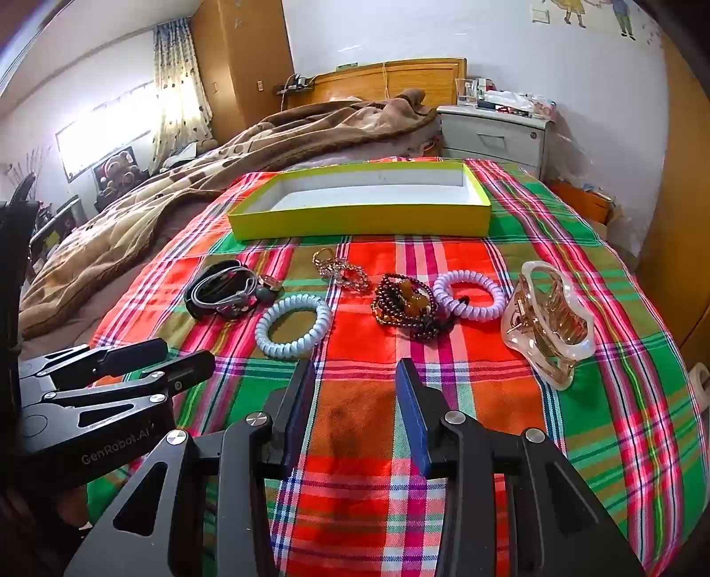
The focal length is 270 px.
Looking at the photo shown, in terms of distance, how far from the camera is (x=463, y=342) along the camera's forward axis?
6.22 inches

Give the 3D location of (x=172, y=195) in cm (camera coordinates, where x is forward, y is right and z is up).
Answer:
(71.9, -60.0, 34.3)

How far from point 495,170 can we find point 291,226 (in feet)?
1.176

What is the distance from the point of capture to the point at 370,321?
18.2 cm

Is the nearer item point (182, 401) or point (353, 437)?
point (353, 437)

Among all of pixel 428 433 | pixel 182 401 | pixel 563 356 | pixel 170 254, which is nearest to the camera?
pixel 428 433

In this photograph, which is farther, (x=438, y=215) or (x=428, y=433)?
(x=438, y=215)

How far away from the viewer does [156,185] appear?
0.920 meters

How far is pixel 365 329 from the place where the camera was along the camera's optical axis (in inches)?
6.94

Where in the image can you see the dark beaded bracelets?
(405, 306)

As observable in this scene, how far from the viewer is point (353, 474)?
0.355 ft

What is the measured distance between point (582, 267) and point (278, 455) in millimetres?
282

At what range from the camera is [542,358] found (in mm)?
123

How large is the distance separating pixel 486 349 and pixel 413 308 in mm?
53

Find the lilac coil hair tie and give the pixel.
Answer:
(471,295)

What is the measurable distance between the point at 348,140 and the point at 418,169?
437 mm

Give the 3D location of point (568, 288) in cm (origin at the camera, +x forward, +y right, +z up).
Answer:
(13.5, 13.8, 0.6)

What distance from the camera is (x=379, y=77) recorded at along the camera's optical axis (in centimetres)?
119.3

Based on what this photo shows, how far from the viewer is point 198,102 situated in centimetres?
173.9
